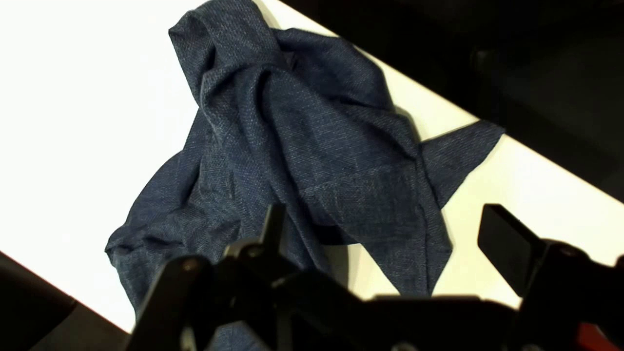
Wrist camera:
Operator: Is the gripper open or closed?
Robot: Open.
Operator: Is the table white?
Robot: Yes, it's white.
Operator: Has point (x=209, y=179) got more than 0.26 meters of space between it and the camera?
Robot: yes
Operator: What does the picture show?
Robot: A crumpled dark blue denim-like cloth lies on a white surface, with black gripper parts at the bottom of the view.
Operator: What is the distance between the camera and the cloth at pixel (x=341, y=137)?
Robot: 0.45 meters
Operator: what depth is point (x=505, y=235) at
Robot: 0.14 meters
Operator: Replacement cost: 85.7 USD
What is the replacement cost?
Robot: 85.7 USD
